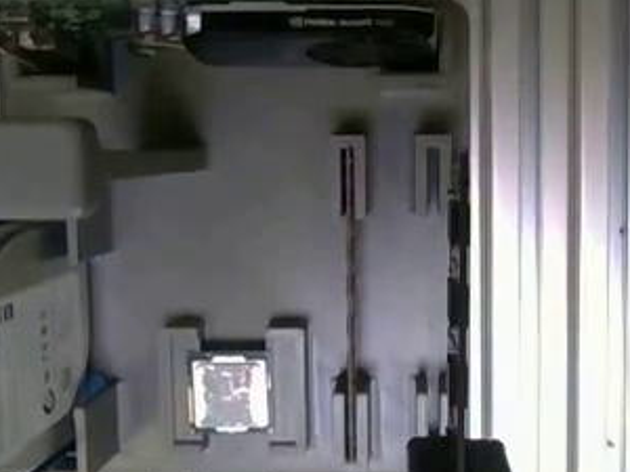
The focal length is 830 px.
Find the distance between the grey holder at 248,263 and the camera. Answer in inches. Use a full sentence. By my estimate, the grey holder at 248,263 is 15in from the camera.
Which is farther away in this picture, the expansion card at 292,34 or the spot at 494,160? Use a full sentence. Given the expansion card at 292,34 and the spot at 494,160, the farther one from the lens is the spot at 494,160.
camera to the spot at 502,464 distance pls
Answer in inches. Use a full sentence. From the lens, the spot at 502,464 is about 6in away.
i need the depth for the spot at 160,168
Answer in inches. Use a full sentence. Seen from the camera, the spot at 160,168 lies at a depth of 12in.
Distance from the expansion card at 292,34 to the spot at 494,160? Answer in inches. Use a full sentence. The distance from the spot at 494,160 to the expansion card at 292,34 is 5in.
